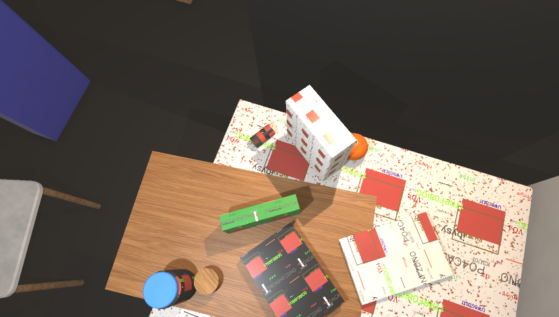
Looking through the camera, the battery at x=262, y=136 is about 0.871 meters away.
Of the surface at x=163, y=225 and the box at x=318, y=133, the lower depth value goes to the box at x=318, y=133.
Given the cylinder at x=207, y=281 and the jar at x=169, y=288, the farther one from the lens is the cylinder.
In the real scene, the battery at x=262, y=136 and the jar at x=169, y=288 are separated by 0.416 meters, point to point.
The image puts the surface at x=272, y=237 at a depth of 0.797 meters.
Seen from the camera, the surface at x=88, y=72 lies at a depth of 2.019 meters.
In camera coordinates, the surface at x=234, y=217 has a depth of 0.758 meters.
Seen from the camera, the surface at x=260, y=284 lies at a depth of 0.767 meters.
